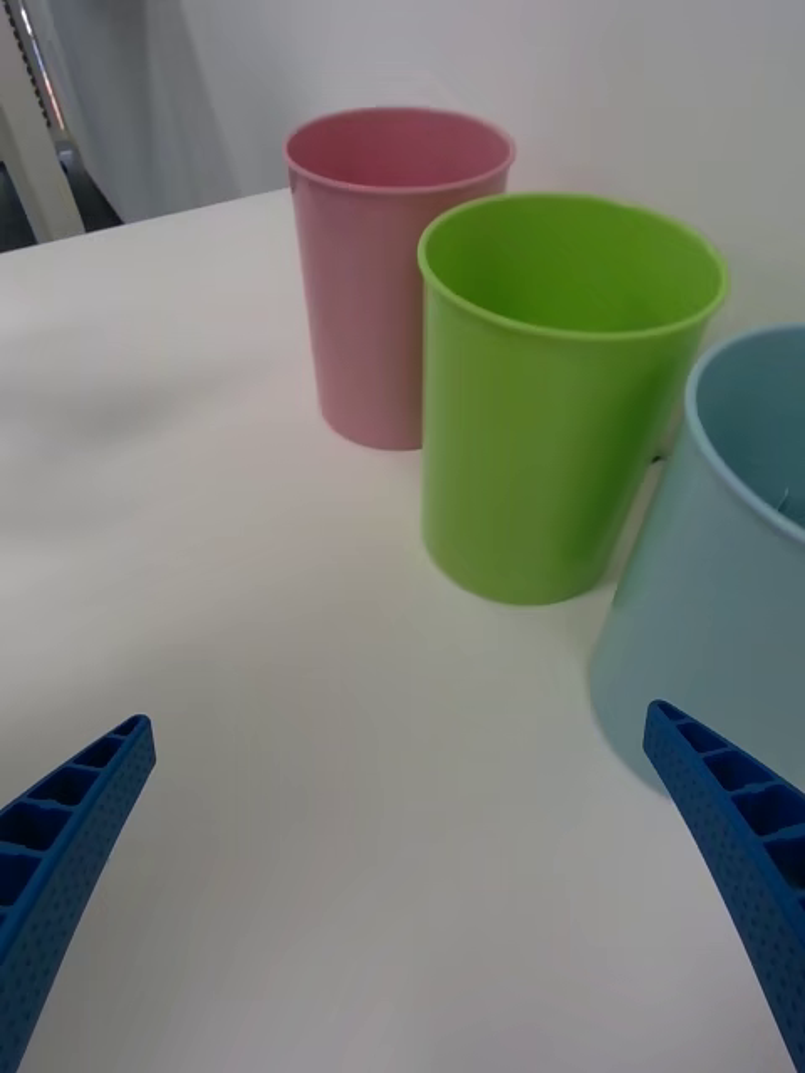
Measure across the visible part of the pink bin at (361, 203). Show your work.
Real span ~ 24.0 cm
Edges: (319, 399), (414, 108)
Span in the image = sqrt((414 - 319)**2 + (399 - 108)**2) = 306 px
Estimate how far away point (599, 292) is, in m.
0.430
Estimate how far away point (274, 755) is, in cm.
40.0
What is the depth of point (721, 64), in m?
0.415
